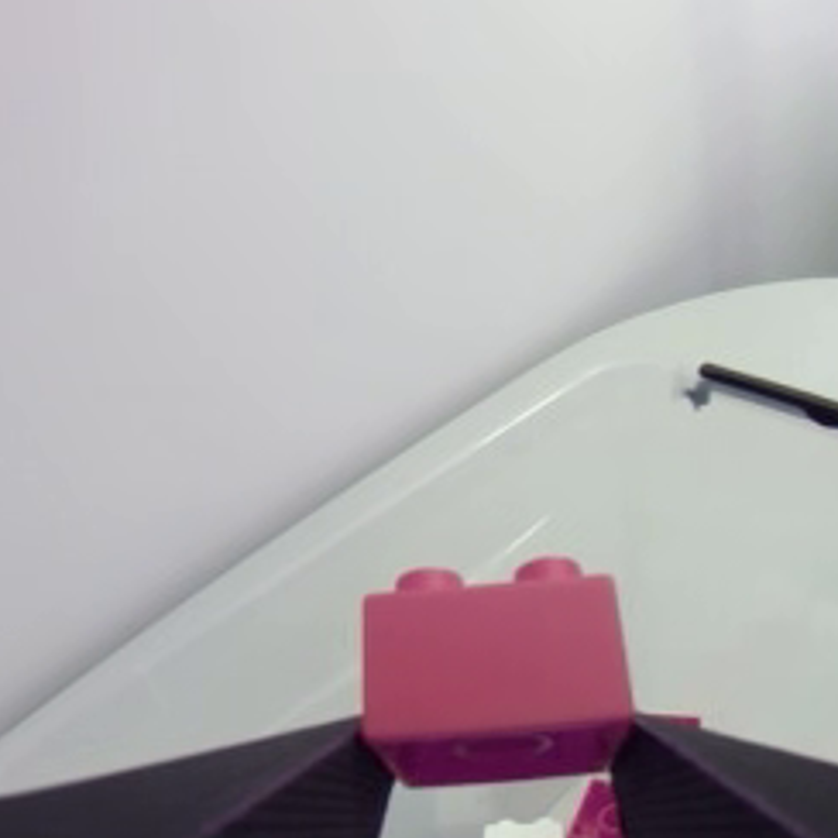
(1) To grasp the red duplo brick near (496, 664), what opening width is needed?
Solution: 34 millimetres
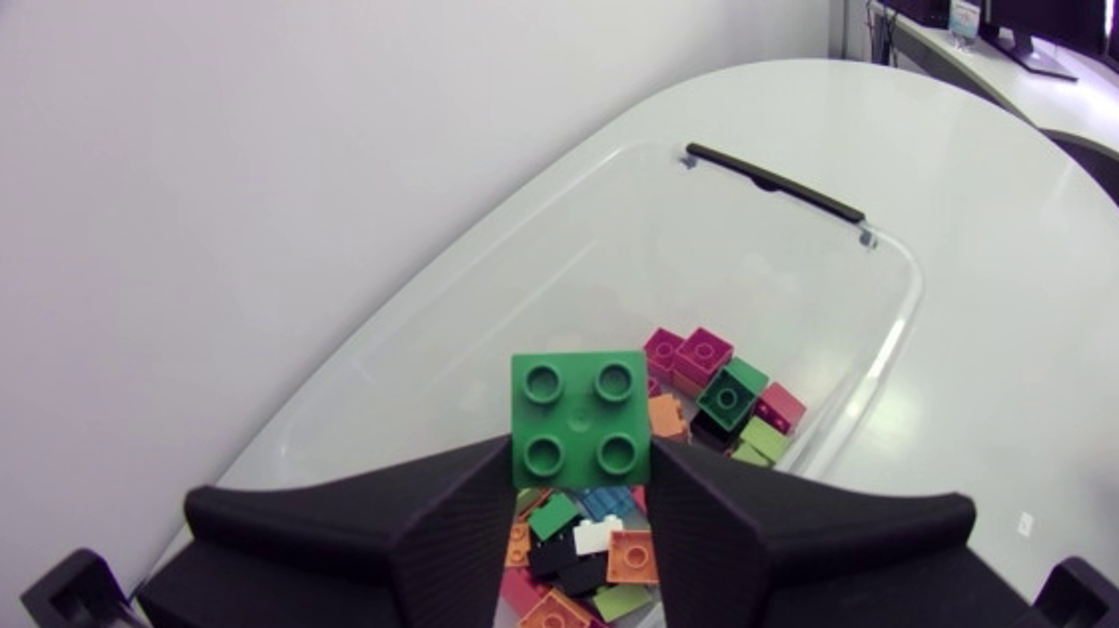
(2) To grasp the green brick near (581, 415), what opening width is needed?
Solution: 31 millimetres
